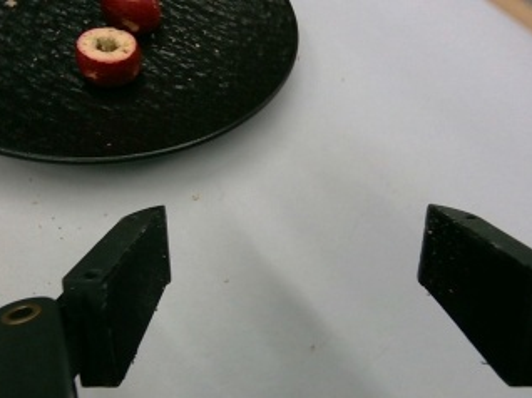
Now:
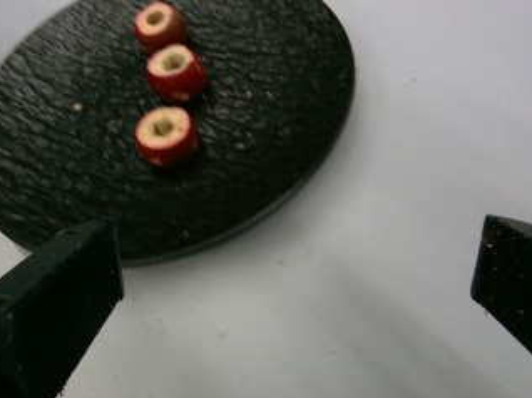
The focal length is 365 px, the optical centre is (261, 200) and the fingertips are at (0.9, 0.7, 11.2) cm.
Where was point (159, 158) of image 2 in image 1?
[95, 72]
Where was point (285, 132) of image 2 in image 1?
[224, 85]
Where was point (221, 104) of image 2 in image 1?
[168, 47]
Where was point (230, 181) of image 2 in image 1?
[162, 113]
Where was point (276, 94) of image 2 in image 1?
[223, 53]
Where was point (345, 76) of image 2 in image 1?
[287, 52]
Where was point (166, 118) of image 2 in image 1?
[112, 37]
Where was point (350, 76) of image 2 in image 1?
[291, 53]
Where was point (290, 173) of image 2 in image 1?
[222, 117]
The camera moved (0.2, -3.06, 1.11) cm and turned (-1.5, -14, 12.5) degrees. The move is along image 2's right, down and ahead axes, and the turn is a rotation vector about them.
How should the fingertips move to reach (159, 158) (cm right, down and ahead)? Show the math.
In image 1: (95, 72)
Lens distortion: small
Corrected for the turn = (95, 72) rotated by (1.5, 14, -12.5) degrees = (170, 99)
Parallax in y = 99 - 158 = -59 px
Pixels from centre = 99 - 200 = -101 px
Depth = (focal length * move down - pixels from centre * move ahead) / parallax = (365 * (-3.06) - (-101) * 1.11) / (-59) = (-1116.9 - (-112.11)) / (-59) = -1004.79 / (-59) = 17.0 cm
Right of the camera = (x - centre x) * depth / focal length = (159 - 261) * 17.0 / 365 = -4.8 cm
Down from the camera = (y - centre y) * depth / focal length = (158 - 200) * 17.0 / 365 = -2.0 cm
Offset = (right, down, depth) - fingertips = (-4.8, -2.0, 17.0) - (0.9, 0.7, 11.2) = (-5.7, -2.7, 5.8) cm
Would the fingertips close on that exact spot? no
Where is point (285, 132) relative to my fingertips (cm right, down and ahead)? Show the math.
In image 1: (224, 85)
Lens distortion: small
Corrected for the turn = (224, 85) rotated by (1.5, 14, -12.5) degrees = (288, 76)
Parallax in y = 76 - 132 = -56 px
Pixels from centre = 76 - 200 = -124 px
Depth = (focal length * move down - pixels from centre * move ahead) / parallax = (365 * (-3.06) - (-124) * 1.11) / (-56) = (-1116.9 - (-137.64)) / (-56) = -979.26 / (-56) = 17.5 cm
Right of the camera = (x - centre x) * depth / focal length = (285 - 261) * 17.5 / 365 = 1.2 cm
Down from the camera = (y - centre y) * depth / focal length = (132 - 200) * 17.5 / 365 = -3.3 cm
Offset = (right, down, depth) - fingertips = (1.2, -3.3, 17.5) - (0.9, 0.7, 11.2) = (0.3, -4.0, 6.3) cm
Would the fingertips close on that exact spot? no
